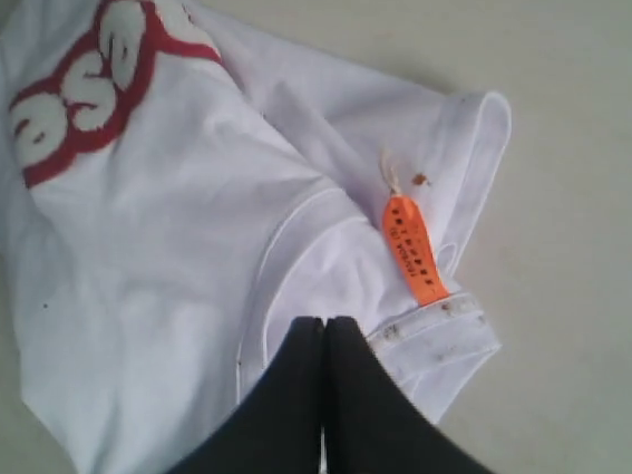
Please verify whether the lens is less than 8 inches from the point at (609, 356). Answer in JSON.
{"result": false}

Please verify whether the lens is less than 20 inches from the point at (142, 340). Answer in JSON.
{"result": true}

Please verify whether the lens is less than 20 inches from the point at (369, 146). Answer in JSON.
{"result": true}

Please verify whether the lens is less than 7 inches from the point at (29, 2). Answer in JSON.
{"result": false}

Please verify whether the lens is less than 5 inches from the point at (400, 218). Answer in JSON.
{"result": false}

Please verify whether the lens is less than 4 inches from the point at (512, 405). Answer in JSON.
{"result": false}

